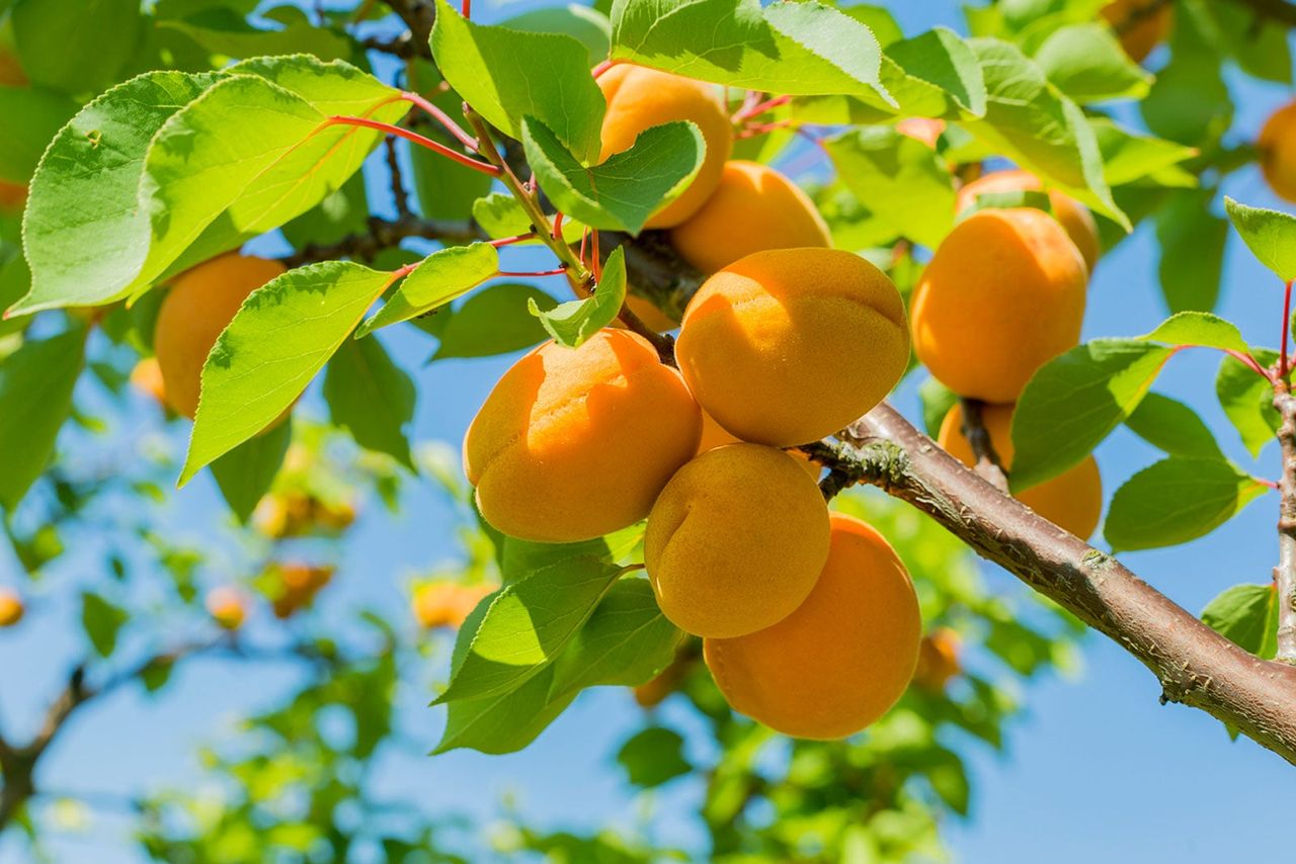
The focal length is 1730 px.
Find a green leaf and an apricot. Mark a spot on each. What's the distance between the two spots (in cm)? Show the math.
Green leaf: pixel (97, 192), depth ≈ 33.0 cm
Apricot: pixel (581, 438), depth ≈ 35.4 cm
Gap across the image ≈ 10.3 cm
Depth gap = 35.4 − 33.0 = 2.4 cm
Distance = √(gap across the image² + depth gap²) = √(10.3² + 2.4²) = 10.6 cm
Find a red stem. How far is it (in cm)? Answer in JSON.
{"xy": [415, 140], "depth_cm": 37.7}
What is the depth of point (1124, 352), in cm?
44.0
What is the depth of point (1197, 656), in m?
0.350
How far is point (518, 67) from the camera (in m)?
0.340
